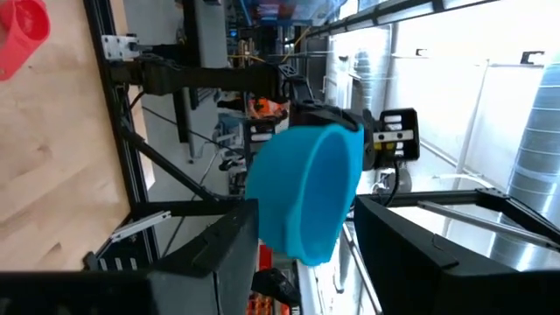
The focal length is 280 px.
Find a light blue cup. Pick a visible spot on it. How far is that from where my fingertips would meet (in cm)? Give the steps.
Where the fingertips would meet: pixel (308, 209), depth ~ 11.0 cm
Light blue cup: pixel (321, 175), depth ~ 16.4 cm
Forward = object depth - fingertip depth = 16.4 - 11.0 = 5.4 cm
Right of the fingertips ~ 1.2 cm
Down from the fingertips ~ -1.0 cm
Distance = sqrt(forward**2 + right**2 + down**2) = sqrt(5.4**2 + 1.2**2 + (-1.0)**2) = 5.6 cm
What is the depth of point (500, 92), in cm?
223.6
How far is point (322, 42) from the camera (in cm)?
518.0
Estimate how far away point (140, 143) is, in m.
0.71
